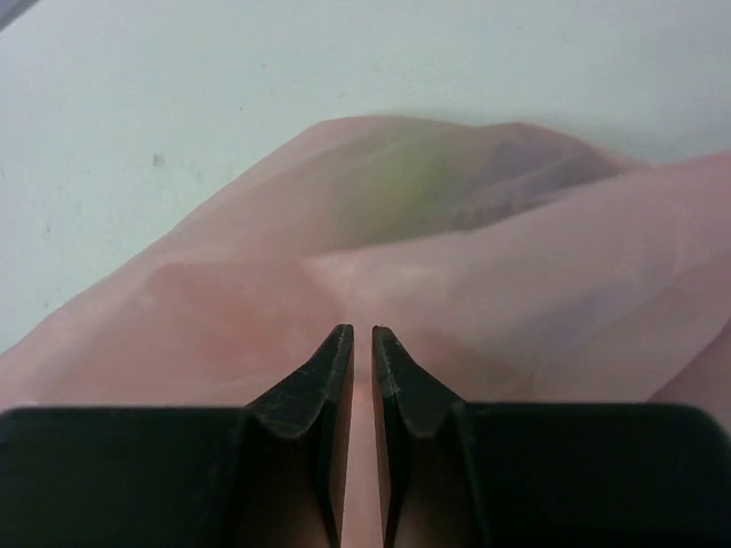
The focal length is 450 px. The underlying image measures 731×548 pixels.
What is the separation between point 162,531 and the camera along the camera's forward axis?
29mm

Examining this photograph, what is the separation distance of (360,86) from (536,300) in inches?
7.46

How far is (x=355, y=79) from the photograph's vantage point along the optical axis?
31.9cm

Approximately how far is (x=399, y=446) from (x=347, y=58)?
309 millimetres

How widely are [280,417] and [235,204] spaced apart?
320 millimetres

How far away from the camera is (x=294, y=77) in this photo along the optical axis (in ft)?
1.132

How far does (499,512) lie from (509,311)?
0.753 ft

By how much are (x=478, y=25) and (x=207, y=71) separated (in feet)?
0.786

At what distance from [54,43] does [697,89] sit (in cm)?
64.5

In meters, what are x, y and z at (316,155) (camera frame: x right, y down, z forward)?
(-0.034, -0.089, 0.345)

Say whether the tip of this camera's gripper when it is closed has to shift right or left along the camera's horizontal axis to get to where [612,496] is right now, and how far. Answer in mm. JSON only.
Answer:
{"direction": "right", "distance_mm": 17}

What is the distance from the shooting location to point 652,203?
236 millimetres

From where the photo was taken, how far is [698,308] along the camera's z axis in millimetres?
225

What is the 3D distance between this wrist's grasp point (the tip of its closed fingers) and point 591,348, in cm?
15.2

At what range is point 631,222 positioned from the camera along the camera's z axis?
0.785 ft

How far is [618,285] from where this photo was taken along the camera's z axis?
0.770 ft

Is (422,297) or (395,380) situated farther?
(422,297)

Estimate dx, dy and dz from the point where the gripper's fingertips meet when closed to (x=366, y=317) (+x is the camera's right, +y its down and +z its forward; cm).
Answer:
(0.3, 0.7, 12.5)

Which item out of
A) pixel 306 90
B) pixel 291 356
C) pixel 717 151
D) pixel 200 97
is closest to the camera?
pixel 717 151

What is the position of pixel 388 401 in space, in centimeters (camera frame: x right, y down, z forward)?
(0.6, 2.6, 9.1)

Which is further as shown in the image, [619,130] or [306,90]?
[306,90]

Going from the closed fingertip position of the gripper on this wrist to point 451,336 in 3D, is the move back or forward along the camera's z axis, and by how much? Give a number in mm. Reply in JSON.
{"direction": "forward", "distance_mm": 107}

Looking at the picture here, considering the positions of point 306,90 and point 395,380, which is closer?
point 395,380

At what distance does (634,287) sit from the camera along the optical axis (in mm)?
233

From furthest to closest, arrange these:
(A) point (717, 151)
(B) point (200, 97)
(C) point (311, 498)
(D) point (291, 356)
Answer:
(B) point (200, 97), (D) point (291, 356), (A) point (717, 151), (C) point (311, 498)

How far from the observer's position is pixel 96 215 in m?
0.468

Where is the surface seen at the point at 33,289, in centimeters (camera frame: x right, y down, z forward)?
(-38.7, 2.0, 52.5)
